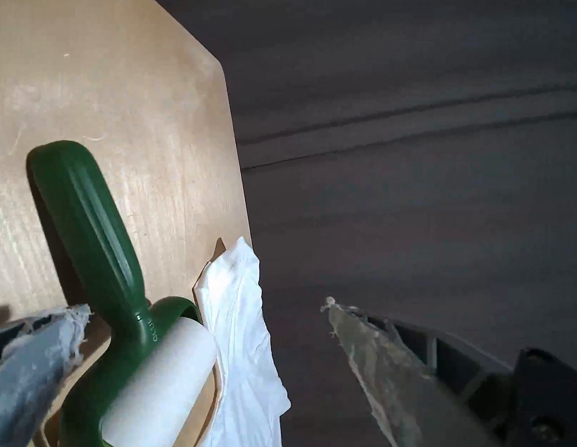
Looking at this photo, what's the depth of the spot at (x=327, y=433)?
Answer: The depth is 119.6 centimetres.
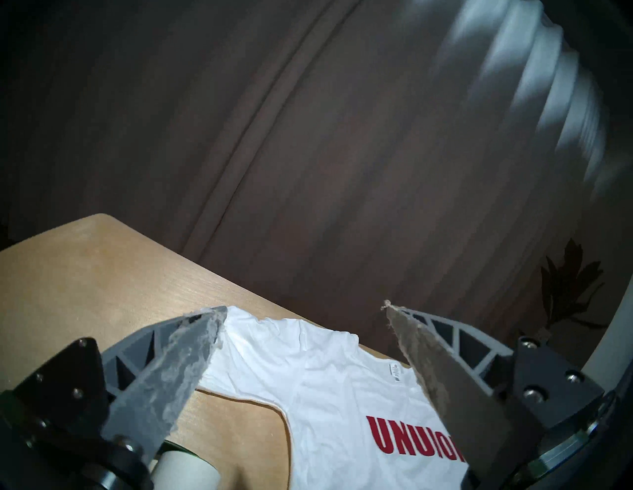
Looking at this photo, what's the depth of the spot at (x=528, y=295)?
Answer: The depth is 131.5 centimetres.
